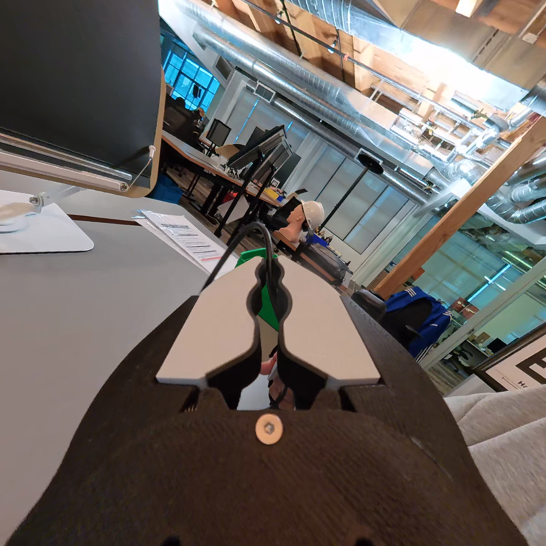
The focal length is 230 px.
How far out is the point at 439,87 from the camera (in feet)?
10.161

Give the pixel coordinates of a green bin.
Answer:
(266, 307)

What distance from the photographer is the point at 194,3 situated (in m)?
4.971

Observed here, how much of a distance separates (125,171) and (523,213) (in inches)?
173.99

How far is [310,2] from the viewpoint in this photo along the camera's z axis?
233.7 centimetres

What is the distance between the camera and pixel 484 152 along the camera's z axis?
10.770 ft

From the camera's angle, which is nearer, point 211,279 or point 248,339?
point 248,339

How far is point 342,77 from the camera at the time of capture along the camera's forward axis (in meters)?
4.863

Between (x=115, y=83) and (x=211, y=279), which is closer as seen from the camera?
(x=211, y=279)

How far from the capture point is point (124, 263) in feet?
1.423

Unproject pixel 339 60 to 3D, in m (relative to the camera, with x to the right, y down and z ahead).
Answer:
(1.277, -4.082, 4.405)

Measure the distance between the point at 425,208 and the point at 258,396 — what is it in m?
5.917

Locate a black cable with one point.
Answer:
(267,242)

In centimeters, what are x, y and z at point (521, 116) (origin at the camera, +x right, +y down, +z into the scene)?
(235.7, -148.1, 217.1)

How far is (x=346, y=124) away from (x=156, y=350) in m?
6.009

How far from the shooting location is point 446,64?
1983 millimetres

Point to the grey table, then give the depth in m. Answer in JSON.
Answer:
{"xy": [74, 295], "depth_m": 0.318}

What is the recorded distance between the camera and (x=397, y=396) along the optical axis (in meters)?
0.060

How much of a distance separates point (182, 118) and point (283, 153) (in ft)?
8.467

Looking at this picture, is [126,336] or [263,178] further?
[263,178]
